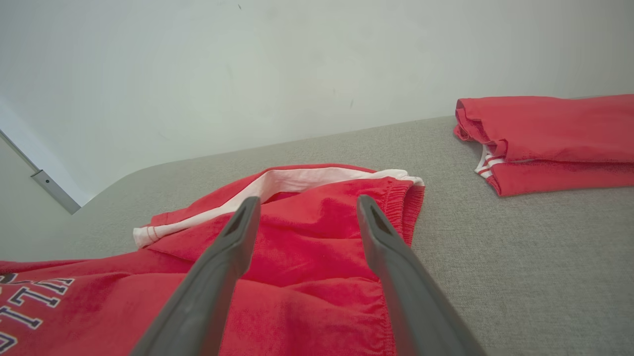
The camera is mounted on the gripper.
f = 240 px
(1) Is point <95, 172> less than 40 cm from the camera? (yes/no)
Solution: No.
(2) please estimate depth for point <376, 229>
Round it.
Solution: It's roughly 9 cm from the lens.
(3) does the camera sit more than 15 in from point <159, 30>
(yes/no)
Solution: Yes.
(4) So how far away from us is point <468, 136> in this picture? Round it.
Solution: Its depth is about 28 cm.
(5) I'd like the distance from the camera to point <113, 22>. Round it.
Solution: Close to 54 cm.
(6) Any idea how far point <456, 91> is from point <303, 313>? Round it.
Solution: Approximately 51 cm.
